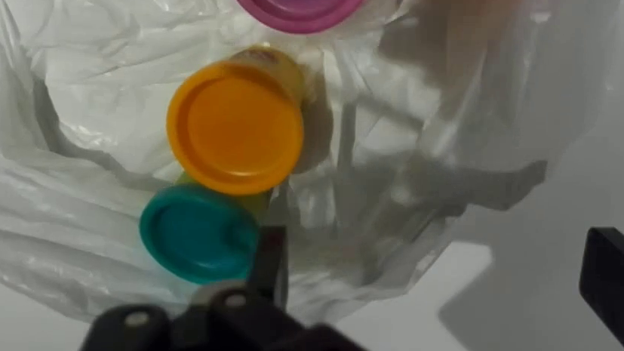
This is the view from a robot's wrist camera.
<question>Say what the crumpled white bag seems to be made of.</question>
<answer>Thin plastic.</answer>
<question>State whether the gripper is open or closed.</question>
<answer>The gripper is open.</answer>
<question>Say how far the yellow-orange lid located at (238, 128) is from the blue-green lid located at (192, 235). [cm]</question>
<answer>5.1 cm</answer>
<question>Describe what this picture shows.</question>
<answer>Small tubs with orange, teal and pink lids lie on a crumpled white plastic bag on a pale surface, with black gripper parts at the edges of the view.</answer>
